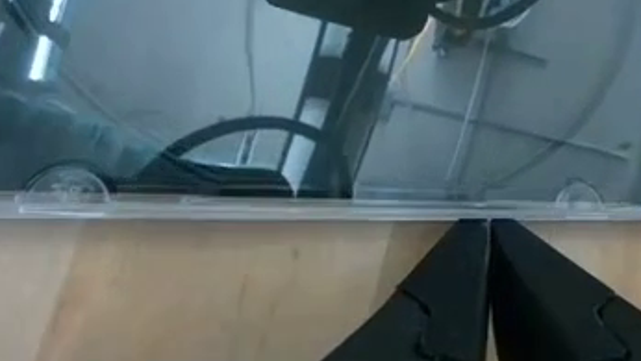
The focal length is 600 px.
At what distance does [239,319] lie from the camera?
0.104 metres

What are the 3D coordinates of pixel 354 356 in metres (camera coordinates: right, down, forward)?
(0.004, 0.017, 0.061)

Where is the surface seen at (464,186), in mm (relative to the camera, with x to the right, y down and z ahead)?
(29, 1, 118)

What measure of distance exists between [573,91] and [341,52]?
53mm

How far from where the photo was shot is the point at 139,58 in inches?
4.17

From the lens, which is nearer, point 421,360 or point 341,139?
point 421,360

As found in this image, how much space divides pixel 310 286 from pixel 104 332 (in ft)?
0.105

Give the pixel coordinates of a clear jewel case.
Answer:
(280, 4)

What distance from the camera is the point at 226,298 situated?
10.4 cm

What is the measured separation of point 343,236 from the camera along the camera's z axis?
0.358 feet

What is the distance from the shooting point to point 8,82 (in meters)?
0.102

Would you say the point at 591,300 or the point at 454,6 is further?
the point at 454,6

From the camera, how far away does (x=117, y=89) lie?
105 millimetres

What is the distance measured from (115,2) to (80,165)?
0.090 feet

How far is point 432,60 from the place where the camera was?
0.118m

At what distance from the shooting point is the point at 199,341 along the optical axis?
0.103 meters

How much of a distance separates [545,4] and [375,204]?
0.060m
